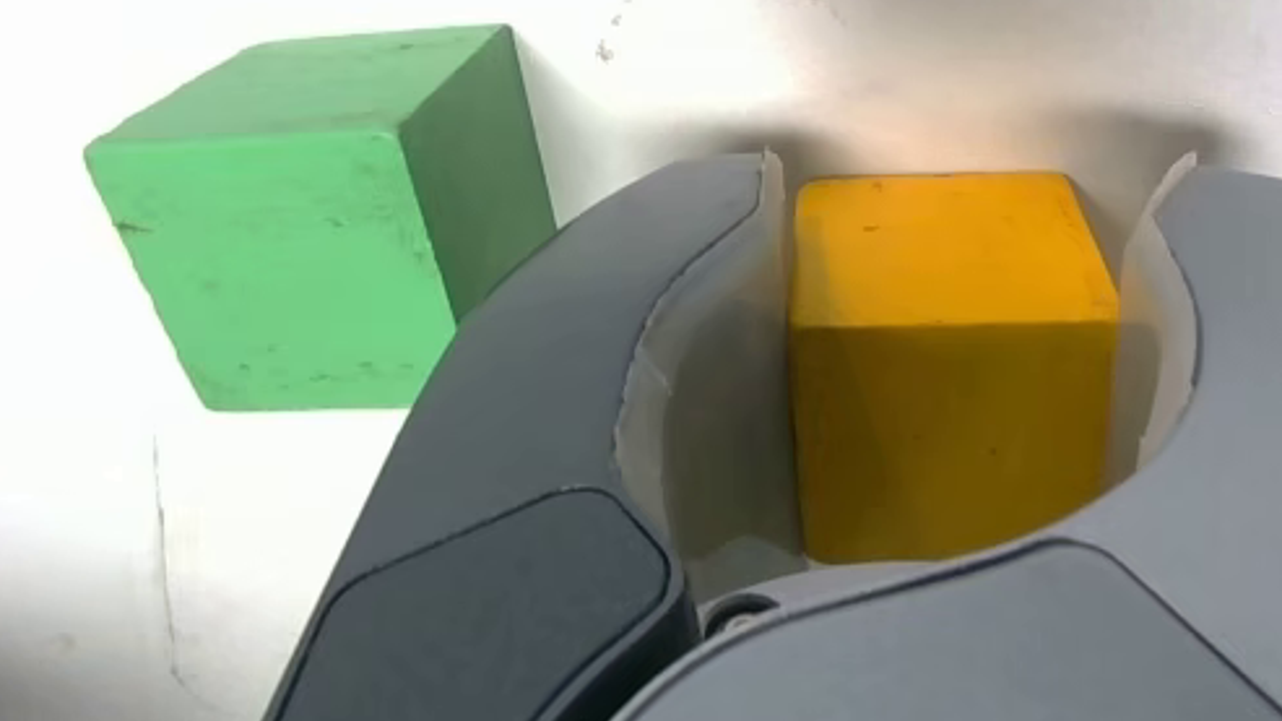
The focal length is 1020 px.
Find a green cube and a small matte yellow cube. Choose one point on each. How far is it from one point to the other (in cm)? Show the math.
Green cube: pixel (315, 204), depth ≈ 11.9 cm
Small matte yellow cube: pixel (953, 316), depth ≈ 11.8 cm
Difference across the image ≈ 7.6 cm
Depth difference = 11.9 − 11.8 = 0.1 cm
Straight-line distance = √(difference across the image² + depth difference²) = √(7.6² + 0.1²) = 7.6 cm
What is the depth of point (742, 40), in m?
0.14
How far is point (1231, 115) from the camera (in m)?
0.14
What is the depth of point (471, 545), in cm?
7.3
